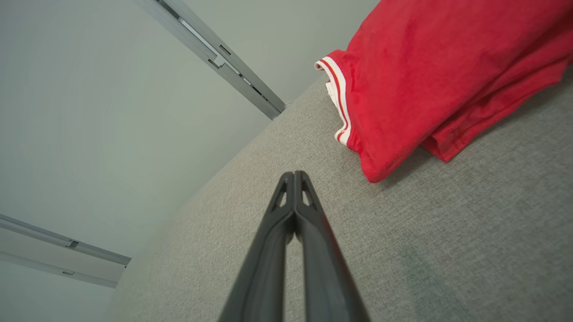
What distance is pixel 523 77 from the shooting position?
0.137 meters

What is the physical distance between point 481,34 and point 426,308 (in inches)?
6.93

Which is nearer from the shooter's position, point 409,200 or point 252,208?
point 409,200

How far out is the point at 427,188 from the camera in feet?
0.544

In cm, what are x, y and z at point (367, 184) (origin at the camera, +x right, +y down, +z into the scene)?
(7.3, 2.3, 19.9)

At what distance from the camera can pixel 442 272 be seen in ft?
0.446

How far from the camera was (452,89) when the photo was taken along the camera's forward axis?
0.145 metres

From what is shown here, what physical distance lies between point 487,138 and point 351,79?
0.388ft

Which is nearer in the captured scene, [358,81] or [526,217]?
[526,217]

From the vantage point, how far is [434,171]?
16.9 cm

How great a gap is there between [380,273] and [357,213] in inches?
1.96

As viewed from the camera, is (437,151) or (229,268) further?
(229,268)

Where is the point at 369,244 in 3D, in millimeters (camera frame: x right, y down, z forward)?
(65, 67, 173)

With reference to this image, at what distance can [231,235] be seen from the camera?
29.9 centimetres

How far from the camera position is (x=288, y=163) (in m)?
0.295

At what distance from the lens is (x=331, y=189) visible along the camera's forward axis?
0.223 m

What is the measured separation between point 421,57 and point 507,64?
51 mm

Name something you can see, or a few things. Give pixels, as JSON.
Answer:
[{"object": "red garment", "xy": [430, 75]}]
